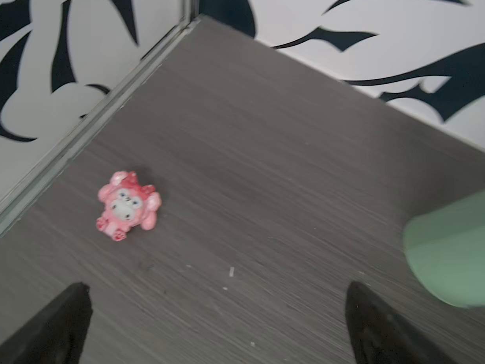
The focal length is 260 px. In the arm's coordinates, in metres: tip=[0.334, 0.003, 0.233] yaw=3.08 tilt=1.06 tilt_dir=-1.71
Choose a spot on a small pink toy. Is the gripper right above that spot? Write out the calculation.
Small pink toy: at (127, 206)
Going straight down, the gripper lands at: (181, 325)
Offset right in the image: about -0.069 m
Offset up in the image: about 0.106 m
Image right, in the arm's axes = (cos(yaw), sin(yaw)) = (cos(3.08), sin(3.08)) = (-0.998, 0.062)
Image up, in the arm's axes = (-sin(yaw), cos(yaw)) = (-0.062, -0.998)
Move = offset right * image right + offset up * image up = -0.069 * (-0.998, 0.062) + 0.106 * (-0.062, -0.998) = (0.062, -0.110) m
Goal = tip + move = (0.334, 0.003) + (0.062, -0.110) = (0.396, -0.107) m
Length of the move = sqrt(0.062^2 + (-0.110)^2) = 0.126 m
Lined up (within 0.02 m)? 0.126 >= 0.02, so no
